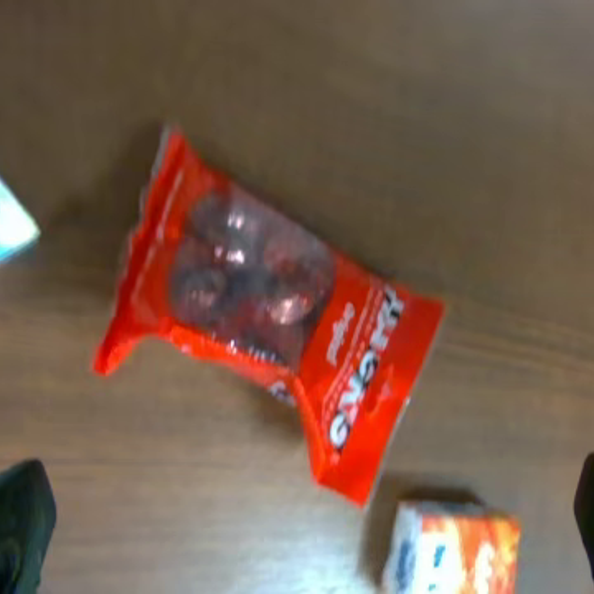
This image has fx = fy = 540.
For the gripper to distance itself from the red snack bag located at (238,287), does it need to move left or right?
right

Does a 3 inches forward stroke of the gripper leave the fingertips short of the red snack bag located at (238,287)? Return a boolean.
true

